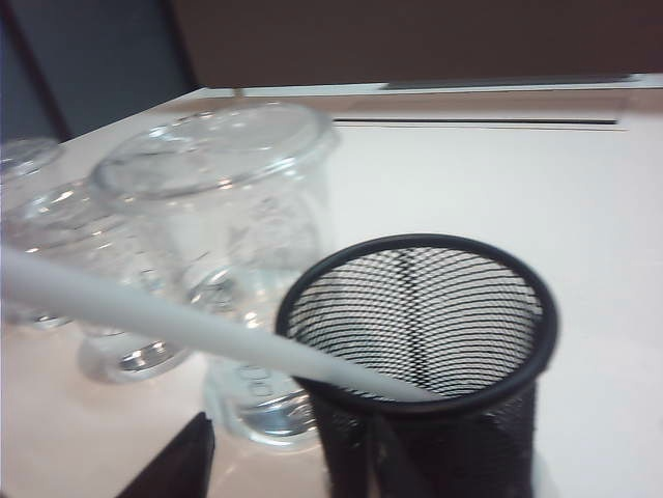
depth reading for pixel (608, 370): 237 millimeters
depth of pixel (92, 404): 278 millimeters
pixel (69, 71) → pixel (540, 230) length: 3092 millimeters
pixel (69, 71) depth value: 2735 millimeters
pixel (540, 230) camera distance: 357 millimeters
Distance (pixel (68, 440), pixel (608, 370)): 285 millimeters
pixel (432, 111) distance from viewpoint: 658 millimeters
